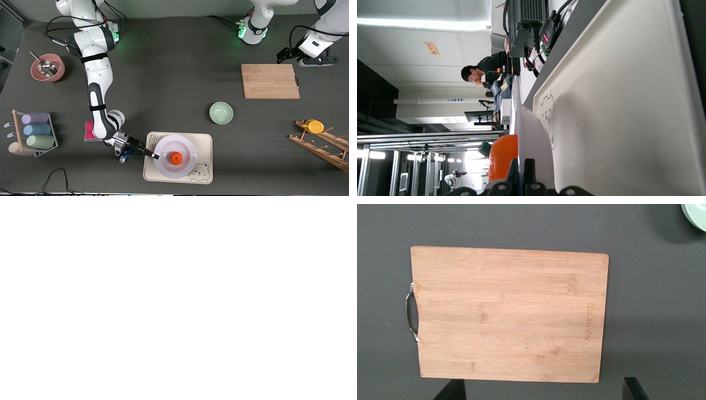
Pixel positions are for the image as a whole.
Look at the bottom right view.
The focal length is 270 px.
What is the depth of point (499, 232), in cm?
45.5
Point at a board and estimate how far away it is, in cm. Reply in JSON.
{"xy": [508, 313], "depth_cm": 47.2}
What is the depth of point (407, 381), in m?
0.51
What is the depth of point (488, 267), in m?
0.45
